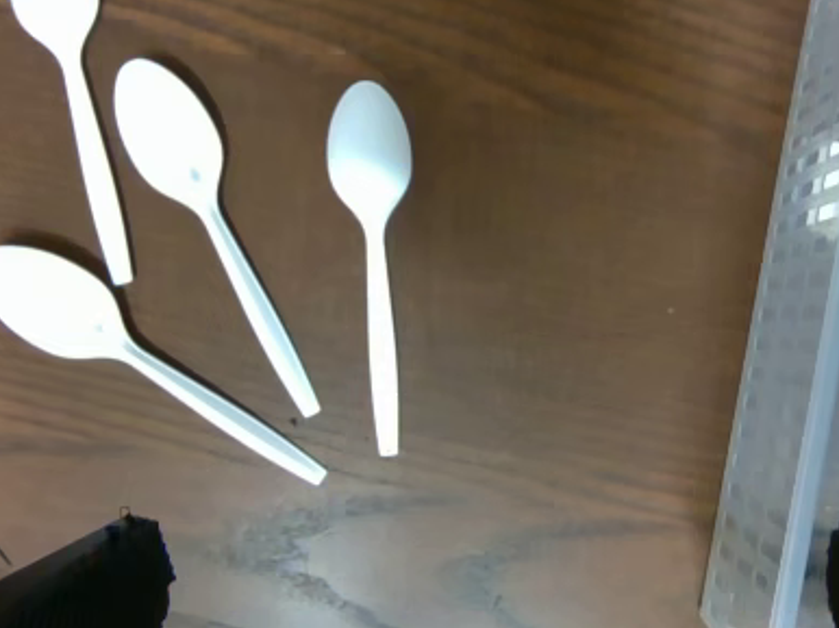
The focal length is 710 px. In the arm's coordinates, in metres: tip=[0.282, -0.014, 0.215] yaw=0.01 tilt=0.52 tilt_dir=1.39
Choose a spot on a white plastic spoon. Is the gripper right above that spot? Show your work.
White plastic spoon: pixel (366, 144)
Going straight down, the gripper lands at: (433, 406)
Offset right in the image ≈ -0.031 m
Offset up in the image ≈ 0.117 m
Image right, in the arm's axes = (cos(yaw), sin(yaw)) = (cos(0.01), sin(0.01)) = (1.000, 0.010)
Image up, in the arm's axes = (-sin(yaw), cos(yaw)) = (-0.010, 1.000)
Move = offset right * image right + offset up * image up = -0.031 * (1.000, 0.010) + 0.117 * (-0.010, 1.000) = (-0.032, 0.117) m
New position = tip + move = (0.282, -0.014) + (-0.032, 0.117) = (0.250, 0.103) m
Length of the move = sqrt((-0.032)^2 + 0.117^2) = 0.121 m
Lined up (within 0.02 m)? 0.121 >= 0.02, so no
